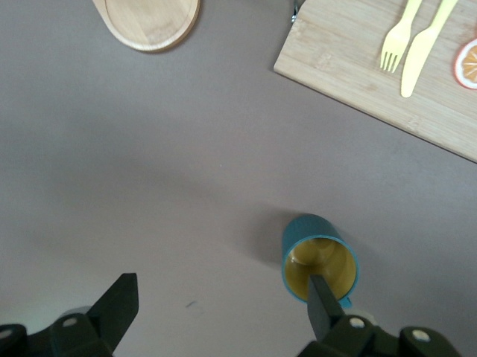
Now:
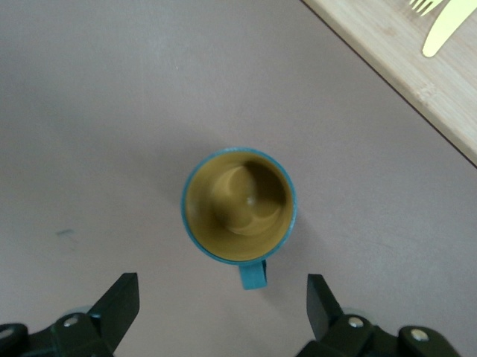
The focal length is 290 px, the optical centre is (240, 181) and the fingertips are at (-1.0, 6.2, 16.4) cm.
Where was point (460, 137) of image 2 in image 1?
[449, 146]
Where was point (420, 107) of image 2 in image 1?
[413, 133]
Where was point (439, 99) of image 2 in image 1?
[425, 125]
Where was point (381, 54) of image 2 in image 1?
[371, 107]
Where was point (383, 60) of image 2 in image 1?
[373, 110]
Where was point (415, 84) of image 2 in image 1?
[404, 120]
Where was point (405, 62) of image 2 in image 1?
[391, 106]
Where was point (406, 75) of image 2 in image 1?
[395, 116]
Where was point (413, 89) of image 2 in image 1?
[403, 124]
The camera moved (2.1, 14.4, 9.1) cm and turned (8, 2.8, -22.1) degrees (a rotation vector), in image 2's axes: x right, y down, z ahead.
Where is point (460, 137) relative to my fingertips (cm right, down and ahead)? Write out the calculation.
Match in image 1: (449, 146)
Lens distortion: small
Corrected for the turn = (449, 146) rotated by (-8, -2.8, 22.1) degrees = (421, 263)
Shift in y = 263 − 137 = 126 px
Pixels from centre = 263 − 181 = 82 px
Depth = (focal length × move down − pixels from centre × move ahead) ÷ shift = (290 × 14.4 − 82 × 9.1) ÷ 126 = (4176 − 746.2) ÷ 126 = 3429.8 ÷ 126 = 27.2 cm
Right of the camera ≈ 20.8 cm
Down from the camera ≈ -4.2 cm
Offset = (right, down, depth) − fingertips = (20.8, -4.2, 27.2) − (-1.0, 6.2, 16.4) = (21.8, -10.4, 10.8) cm
If I closed now, would that point be between the fingertips? no
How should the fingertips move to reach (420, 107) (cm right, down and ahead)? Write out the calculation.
Match in image 1: (413, 133)
Lens distortion: small
Corrected for the turn = (413, 133) rotated by (-8, -2.8, 22.1) degrees = (393, 238)
Shift in y = 238 − 107 = 131 px
Pixels from centre = 238 − 181 = 57 px
Depth = (focal length × move down − pixels from centre × move ahead) ÷ shift = (290 × 14.4 − 57 × 9.1) ÷ 131 = (4176 − 518.7) ÷ 131 = 3657.3 ÷ 131 = 27.9 cm
Right of the camera ≈ 17.5 cm
Down from the camera ≈ -7.2 cm
Offset = (right, down, depth) − fingertips = (17.5, -7.2, 27.9) − (-1.0, 6.2, 16.4) = (18.5, -13.4, 11.5) cm
If I closed now, would that point be between the fingertips? no
